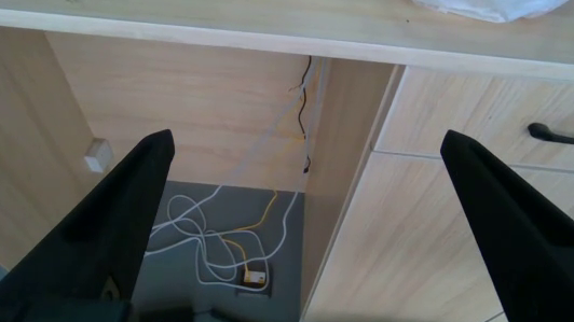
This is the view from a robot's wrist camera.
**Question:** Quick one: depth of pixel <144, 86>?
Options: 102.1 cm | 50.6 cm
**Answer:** 102.1 cm

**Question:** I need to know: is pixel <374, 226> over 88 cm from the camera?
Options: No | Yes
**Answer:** No

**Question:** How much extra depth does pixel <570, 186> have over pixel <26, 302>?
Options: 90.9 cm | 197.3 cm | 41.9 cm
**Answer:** 41.9 cm

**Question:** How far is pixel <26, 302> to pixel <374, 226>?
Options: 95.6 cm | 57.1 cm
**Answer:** 57.1 cm

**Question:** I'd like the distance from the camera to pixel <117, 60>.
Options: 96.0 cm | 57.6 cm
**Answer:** 96.0 cm

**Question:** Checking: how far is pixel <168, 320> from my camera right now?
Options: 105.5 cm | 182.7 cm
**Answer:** 105.5 cm

